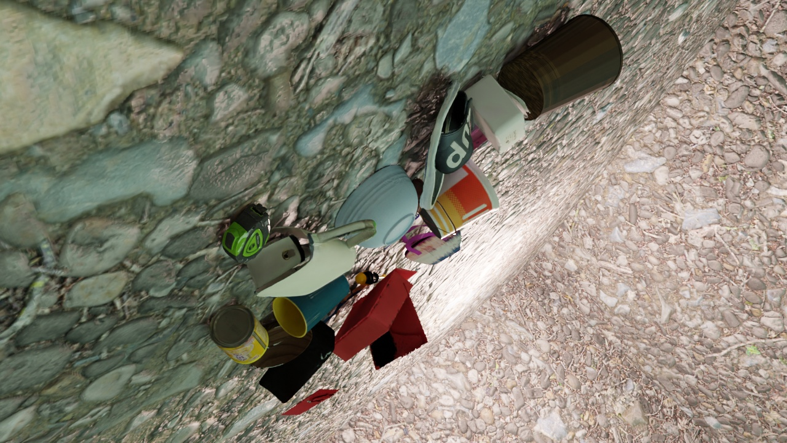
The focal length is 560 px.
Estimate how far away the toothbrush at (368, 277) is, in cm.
120.9
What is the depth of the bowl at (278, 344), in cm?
100.0
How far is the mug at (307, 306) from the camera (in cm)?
96.1
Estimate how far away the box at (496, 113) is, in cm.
89.3
